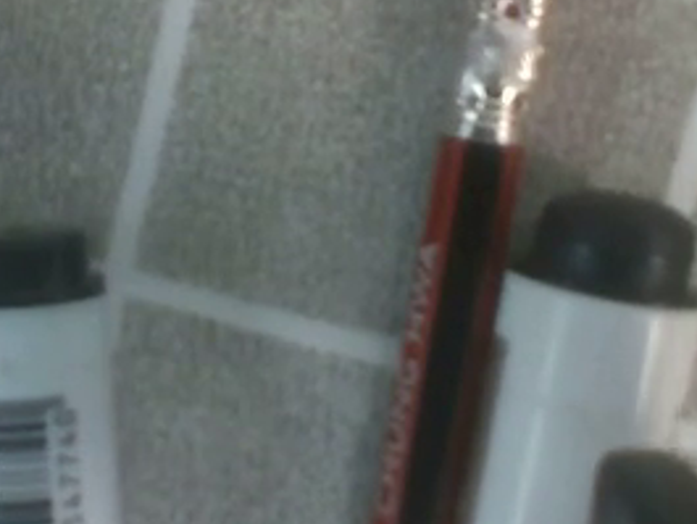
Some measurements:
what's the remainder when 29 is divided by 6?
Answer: 5
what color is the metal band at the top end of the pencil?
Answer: The metal band is silver.
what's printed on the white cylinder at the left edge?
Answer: a barcode with digits
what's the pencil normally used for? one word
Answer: Writing
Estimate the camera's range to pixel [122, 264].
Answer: 15.3 centimetres
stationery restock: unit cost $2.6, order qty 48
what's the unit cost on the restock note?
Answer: The unit cost is $2.6.
